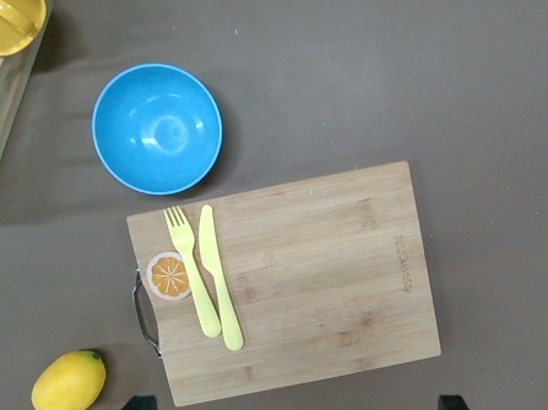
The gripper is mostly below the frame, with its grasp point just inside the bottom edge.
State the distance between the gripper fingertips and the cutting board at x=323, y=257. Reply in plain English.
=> The fingertips are 391mm from the cutting board at x=323, y=257.
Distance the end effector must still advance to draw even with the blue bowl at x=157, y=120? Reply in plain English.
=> 380mm ahead.
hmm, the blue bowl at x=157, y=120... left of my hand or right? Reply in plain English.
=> That's left.
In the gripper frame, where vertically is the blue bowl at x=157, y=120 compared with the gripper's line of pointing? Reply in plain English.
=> Nudge it 149mm up.
